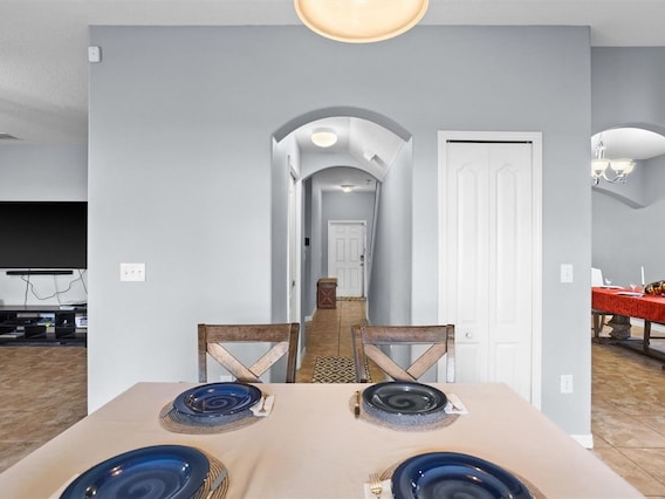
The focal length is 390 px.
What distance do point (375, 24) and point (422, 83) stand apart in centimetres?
143

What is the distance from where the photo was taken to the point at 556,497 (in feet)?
2.55

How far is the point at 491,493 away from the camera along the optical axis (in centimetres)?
78

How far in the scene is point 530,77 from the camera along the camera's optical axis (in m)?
2.44

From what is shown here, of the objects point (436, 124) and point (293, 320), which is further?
point (293, 320)

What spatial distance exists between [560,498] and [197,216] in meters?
2.28

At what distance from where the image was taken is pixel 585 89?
7.96 ft

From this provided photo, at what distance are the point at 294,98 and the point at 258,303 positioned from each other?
1.33m

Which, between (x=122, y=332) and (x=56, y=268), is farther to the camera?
(x=56, y=268)

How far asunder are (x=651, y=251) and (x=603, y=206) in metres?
1.06

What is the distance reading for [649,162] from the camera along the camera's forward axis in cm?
637

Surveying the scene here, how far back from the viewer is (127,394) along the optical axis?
136 cm

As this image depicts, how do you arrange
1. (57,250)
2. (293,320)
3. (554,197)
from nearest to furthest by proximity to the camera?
(554,197) < (293,320) < (57,250)

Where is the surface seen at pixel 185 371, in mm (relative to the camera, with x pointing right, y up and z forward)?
(-936, -781, 2501)

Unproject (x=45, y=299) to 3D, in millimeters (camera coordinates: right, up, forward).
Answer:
(-4006, -695, 5509)

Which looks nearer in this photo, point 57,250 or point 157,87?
point 157,87

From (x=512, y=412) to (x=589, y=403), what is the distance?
5.69 feet

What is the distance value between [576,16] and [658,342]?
4931 millimetres

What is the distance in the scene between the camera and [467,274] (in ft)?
8.13

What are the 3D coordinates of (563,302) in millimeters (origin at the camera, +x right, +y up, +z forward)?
(1473, -340, 2446)

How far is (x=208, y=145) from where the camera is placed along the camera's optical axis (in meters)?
2.49

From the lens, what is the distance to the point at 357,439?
1.03 m

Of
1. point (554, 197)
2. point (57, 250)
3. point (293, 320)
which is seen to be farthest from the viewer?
point (57, 250)
